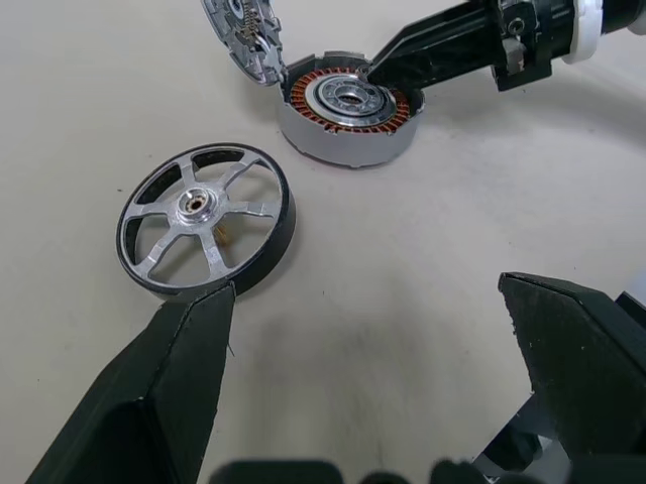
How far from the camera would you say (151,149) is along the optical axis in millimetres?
232

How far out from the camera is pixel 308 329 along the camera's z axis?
0.182 meters

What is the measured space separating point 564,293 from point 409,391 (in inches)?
4.21

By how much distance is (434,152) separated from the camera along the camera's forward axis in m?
0.265

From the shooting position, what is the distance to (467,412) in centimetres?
17.0

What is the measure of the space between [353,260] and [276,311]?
0.048 meters

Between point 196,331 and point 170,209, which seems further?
point 170,209

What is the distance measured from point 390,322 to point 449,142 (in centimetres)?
14.5

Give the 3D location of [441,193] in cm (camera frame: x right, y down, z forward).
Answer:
(7.1, -3.2, 24.4)

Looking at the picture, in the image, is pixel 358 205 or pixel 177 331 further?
pixel 358 205

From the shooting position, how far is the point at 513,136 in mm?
283

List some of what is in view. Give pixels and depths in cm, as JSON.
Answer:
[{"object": "spoked rotor", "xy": [202, 216], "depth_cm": 17.4}]

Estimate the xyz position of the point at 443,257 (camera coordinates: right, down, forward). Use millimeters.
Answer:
(63, 7, 215)

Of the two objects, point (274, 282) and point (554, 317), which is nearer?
point (554, 317)

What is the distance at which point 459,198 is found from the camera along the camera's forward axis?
24.3cm

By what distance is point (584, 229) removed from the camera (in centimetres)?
24.2

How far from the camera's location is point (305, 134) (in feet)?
0.748

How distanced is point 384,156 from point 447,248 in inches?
2.61
